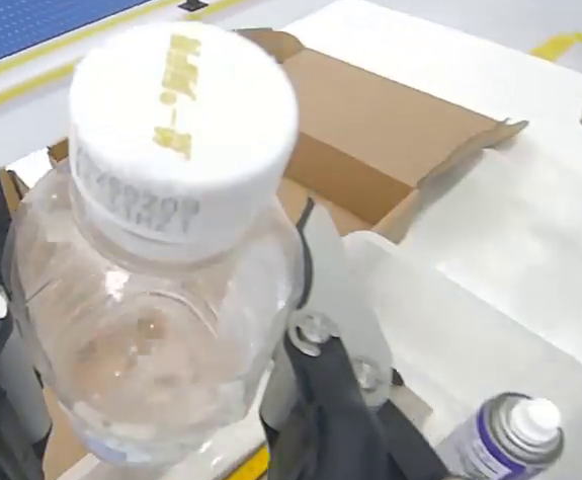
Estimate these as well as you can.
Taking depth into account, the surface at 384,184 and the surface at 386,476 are 17 inches apart.
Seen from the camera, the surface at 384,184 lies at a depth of 20 inches.
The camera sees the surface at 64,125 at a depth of 74 inches.
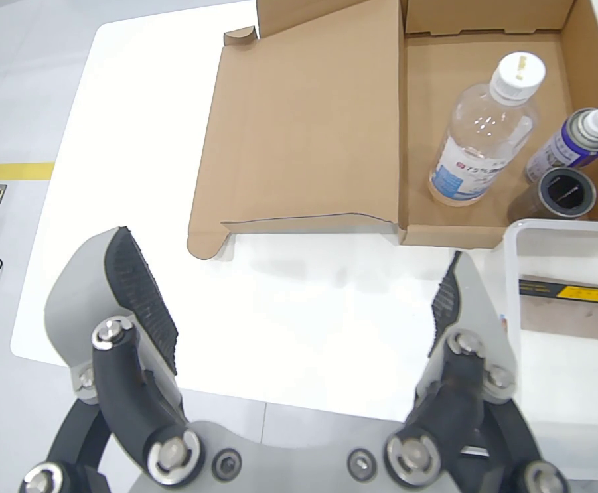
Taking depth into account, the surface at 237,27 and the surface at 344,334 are 20 inches apart.
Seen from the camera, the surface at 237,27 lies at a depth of 20 inches.
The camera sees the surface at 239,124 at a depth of 17 inches.
